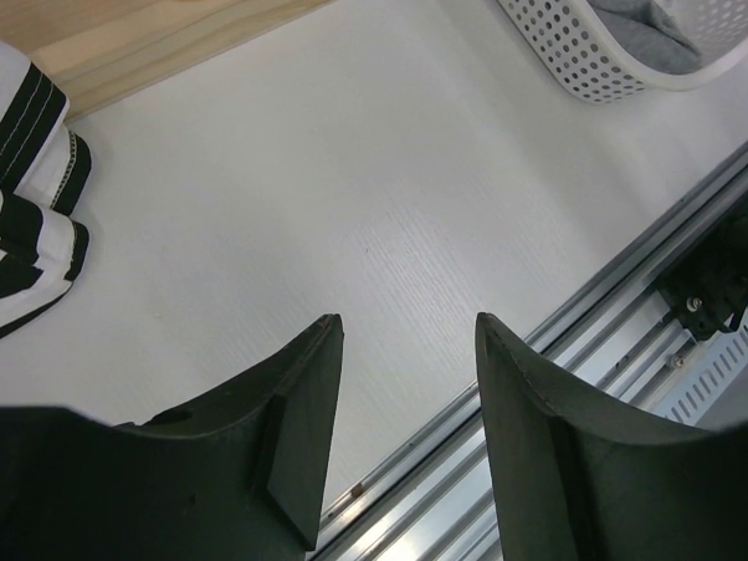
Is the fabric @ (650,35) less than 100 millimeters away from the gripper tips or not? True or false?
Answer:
False
